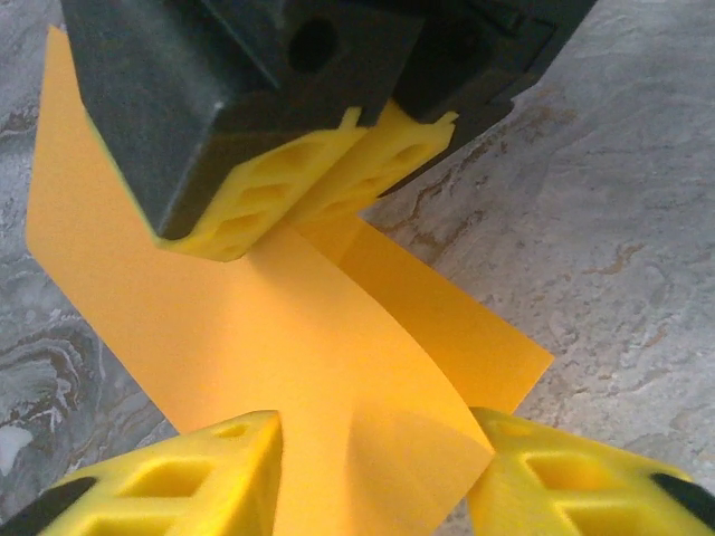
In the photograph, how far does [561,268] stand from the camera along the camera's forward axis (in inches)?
4.86

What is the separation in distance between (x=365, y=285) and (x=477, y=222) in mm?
40

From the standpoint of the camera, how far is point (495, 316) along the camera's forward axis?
127mm

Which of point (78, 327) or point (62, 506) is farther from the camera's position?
point (78, 327)

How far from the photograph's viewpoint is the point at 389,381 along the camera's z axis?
8.8 centimetres

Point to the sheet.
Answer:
[258, 324]

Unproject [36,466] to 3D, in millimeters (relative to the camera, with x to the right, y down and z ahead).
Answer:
(-132, 80, 176)

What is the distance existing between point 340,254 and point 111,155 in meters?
0.082

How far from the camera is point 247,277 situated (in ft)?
0.362

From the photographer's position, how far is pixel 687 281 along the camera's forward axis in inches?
4.44

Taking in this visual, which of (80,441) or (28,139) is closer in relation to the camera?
(80,441)

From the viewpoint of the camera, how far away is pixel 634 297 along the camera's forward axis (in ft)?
0.381

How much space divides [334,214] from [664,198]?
89 mm

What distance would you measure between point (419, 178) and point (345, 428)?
0.269ft

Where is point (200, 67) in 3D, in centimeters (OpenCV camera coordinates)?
(-1.7, -2.1, 4.6)

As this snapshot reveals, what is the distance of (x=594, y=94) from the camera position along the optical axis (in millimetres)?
128

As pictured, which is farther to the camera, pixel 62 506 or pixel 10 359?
pixel 10 359

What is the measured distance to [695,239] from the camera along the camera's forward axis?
11.4 cm
